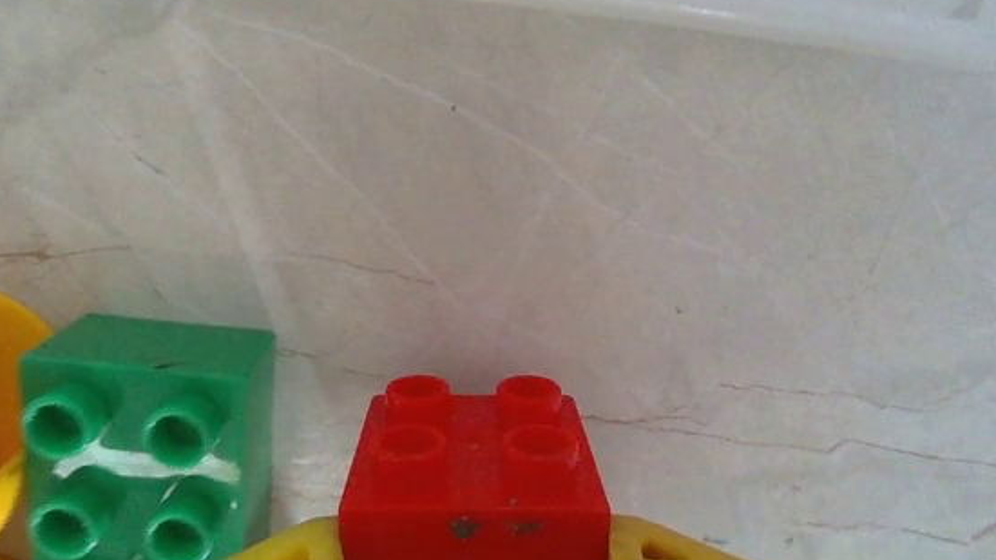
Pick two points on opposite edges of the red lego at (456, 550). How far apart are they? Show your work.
True size ≈ 3.0 cm
Edges: (343, 550), (607, 550)
Size in the image = 607 - 343 = 264 px
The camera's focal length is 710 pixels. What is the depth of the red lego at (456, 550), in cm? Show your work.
Depth = focal length * true size / size in the image = 710 * 3.0 / 264 = 8.1 cm
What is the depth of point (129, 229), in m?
0.111
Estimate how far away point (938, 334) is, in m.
0.119
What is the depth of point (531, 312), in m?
0.117
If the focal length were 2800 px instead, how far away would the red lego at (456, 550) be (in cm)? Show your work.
Depth = focal length * true size / size in the image = 2800 * 3.0 / 264 = 31.8 cm
